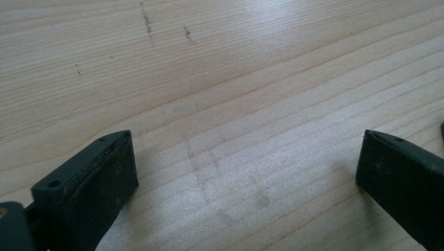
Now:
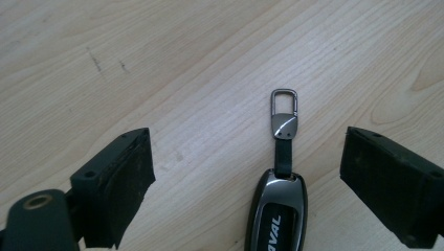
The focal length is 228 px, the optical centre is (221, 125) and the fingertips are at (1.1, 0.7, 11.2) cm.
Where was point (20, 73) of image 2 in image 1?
[27, 11]
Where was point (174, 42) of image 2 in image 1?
[273, 21]
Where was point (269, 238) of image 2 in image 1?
out of view
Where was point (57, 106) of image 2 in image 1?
[60, 63]
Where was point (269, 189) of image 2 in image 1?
out of view
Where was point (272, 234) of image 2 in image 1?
out of view
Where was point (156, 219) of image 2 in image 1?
out of view
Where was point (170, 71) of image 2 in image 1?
[262, 55]
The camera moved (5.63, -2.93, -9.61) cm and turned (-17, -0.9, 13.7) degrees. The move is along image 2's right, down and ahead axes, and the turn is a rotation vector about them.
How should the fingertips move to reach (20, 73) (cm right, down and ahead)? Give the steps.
Same point in image 1: (27, 11)
Lens distortion: small
Without the rotation = (27, 11) rotated by (17, 0.9, -13.7) degrees = (-36, -24)
Disparity in y = -24 - 73 = -97 px
Pixels from centre = -24 - 125 = -149 px
Depth = (focal length · move down - pixels from centre · move ahead) / disparity = (228 · (-2.93) - (-149) · (-9.61)) / (-97) = (-668.04 - 1431.89) / (-97) = -2099.93 / (-97) = 21.6 cm
Right of the camera ≈ -19.3 cm
Down from the camera ≈ -4.9 cm
Offset = (right, down, depth) - fingertips = (-19.3, -4.9, 21.6) - (1.1, 0.7, 11.2) = (-20.4, -5.6, 10.4) cm
Between the fingers? no
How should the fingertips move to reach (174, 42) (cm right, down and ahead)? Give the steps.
Same point in image 1: (273, 21)
Lens distortion: small
Without the rotation = (273, 21) rotated by (17, 0.9, -13.7) degrees = (247, -90)
Disparity in y = -90 - 42 = -132 px
Pixels from centre = -90 - 125 = -215 px
Depth = (focal length · move down - pixels from centre · move ahead) / disparity = (228 · (-2.93) - (-215) · (-9.61)) / (-132) = (-668.04 - 2066.15) / (-132) = -2734.19 / (-132) = 20.7 cm
Right of the camera = (x - centre x) · depth / focal length = (174 - 221) · 20.7 / 228 = -4.3 cm
Down from the camera = (y - centre y) · depth / focal length = (42 - 125) · 20.7 / 228 = -7.5 cm
Offset = (right, down, depth) - fingertips = (-4.3, -7.5, 20.7) - (1.1, 0.7, 11.2) = (-5.4, -8.2, 9.5) cm
Between the fingers? no
